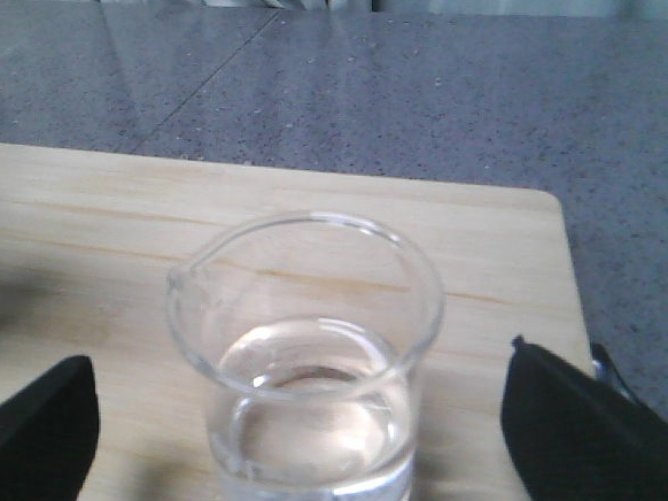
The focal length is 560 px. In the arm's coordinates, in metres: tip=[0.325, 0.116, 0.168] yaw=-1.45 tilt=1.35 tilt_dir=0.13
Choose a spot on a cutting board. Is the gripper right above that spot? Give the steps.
Cutting board: at (56, 243)
Going straight down, the gripper lands at: (318, 473)
Error right in the picture ≈ -0.096 m
Error up in the picture ≈ 0.102 m
Picture right, in the arm's axes = (cos(yaw), sin(yaw)) = (cos(-1.45), sin(-1.45)) = (0.121, -0.993)
Picture up, in the arm's axes = (-sin(yaw), cos(yaw)) = (0.993, 0.121)
Move = error right × picture right + error up × picture up = -0.096 × (0.121, -0.993) + 0.102 × (0.993, 0.121) = (0.090, 0.108) m
New position = tip + move = (0.325, 0.116) + (0.090, 0.108) = (0.415, 0.224) m
Distance to move = √(0.090² + 0.108²) = 0.141 m
Lined up (within 0.02 m)? 0.141 ≥ 0.02, so no
